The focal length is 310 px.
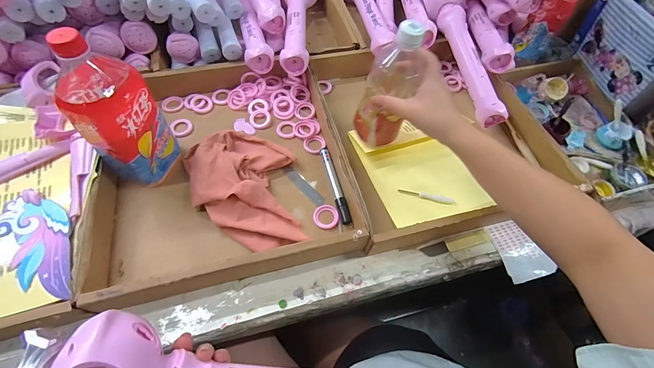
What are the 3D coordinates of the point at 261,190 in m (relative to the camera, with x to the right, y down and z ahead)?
(-0.093, 0.009, 0.443)

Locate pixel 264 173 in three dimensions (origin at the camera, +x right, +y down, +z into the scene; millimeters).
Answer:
(-99, -17, 489)

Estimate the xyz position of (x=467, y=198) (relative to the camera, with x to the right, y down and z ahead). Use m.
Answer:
(0.216, 0.022, 0.480)

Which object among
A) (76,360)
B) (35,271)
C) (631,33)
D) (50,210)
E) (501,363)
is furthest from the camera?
(501,363)

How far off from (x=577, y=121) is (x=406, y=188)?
1.261ft

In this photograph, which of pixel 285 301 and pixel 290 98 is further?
pixel 290 98

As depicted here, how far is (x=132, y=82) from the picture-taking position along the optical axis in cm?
37.5

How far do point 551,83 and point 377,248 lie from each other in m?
0.510

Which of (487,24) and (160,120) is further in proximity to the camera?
(487,24)

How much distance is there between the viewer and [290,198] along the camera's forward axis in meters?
0.477

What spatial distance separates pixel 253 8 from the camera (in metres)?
0.599

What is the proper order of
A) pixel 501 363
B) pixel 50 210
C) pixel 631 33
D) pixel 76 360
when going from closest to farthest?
1. pixel 76 360
2. pixel 50 210
3. pixel 631 33
4. pixel 501 363

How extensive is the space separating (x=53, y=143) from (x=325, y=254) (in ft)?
1.407

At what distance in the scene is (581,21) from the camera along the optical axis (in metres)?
0.590

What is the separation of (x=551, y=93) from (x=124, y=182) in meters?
0.788

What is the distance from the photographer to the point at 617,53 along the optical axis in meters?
0.537

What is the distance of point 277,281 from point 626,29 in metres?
0.684

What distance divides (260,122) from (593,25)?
630mm

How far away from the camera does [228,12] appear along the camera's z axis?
574 millimetres

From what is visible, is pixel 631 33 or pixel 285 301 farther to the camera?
pixel 631 33

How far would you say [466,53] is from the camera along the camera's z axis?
22.27 inches

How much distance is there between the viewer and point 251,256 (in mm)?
374

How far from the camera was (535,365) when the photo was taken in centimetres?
101.1
